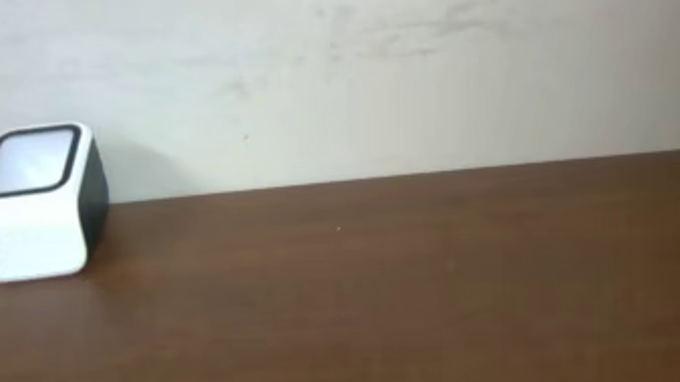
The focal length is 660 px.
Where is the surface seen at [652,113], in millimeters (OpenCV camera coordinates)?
(290, -71, 605)

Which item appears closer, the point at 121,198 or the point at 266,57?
the point at 266,57

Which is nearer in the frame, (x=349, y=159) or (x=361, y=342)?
(x=361, y=342)

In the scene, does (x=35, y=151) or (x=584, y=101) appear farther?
(x=584, y=101)

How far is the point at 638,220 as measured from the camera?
50.3 centimetres

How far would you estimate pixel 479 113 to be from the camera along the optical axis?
0.607m

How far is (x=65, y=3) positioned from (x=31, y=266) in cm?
22.5

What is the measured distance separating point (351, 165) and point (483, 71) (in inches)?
5.85

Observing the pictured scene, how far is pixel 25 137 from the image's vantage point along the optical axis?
1.862 feet

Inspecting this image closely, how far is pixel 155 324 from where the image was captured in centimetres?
44.4

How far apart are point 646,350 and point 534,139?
0.290 m

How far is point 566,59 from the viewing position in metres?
0.585

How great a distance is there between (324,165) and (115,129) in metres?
0.196

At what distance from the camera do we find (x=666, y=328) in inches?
14.95

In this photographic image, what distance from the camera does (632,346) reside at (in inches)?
14.47

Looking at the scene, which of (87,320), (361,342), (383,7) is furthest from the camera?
(383,7)

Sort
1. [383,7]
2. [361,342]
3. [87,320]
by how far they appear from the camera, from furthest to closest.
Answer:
[383,7] > [87,320] > [361,342]

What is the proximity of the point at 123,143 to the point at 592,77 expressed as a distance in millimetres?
434

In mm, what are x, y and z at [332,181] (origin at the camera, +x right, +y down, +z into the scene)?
(-6, -8, 637)

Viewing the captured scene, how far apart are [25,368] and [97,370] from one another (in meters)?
0.050

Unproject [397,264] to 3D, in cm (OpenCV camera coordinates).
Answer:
(4.3, 5.5, 48.1)

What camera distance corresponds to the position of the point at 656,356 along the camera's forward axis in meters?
0.358

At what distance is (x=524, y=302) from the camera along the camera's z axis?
0.420 metres
